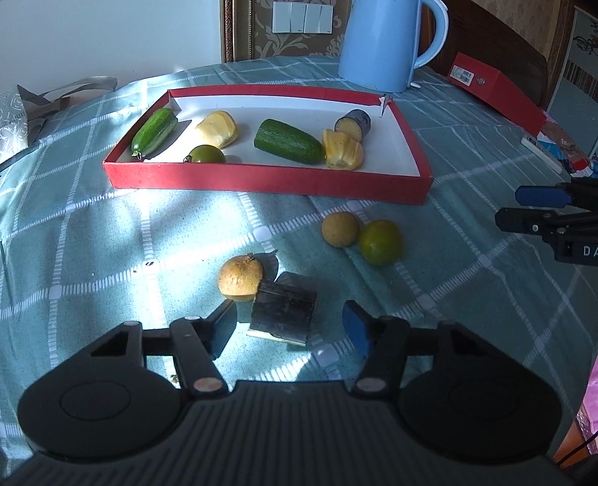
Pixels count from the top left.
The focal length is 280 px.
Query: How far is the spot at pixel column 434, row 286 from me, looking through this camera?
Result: about 19.6 cm
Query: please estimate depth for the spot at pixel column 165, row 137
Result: about 28.5 cm
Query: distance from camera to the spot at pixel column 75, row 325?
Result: about 14.8 cm
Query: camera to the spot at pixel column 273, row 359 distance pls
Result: about 15.5 cm
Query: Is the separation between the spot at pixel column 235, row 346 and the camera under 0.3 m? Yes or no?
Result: yes
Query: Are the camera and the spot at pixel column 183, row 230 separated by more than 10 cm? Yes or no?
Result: yes
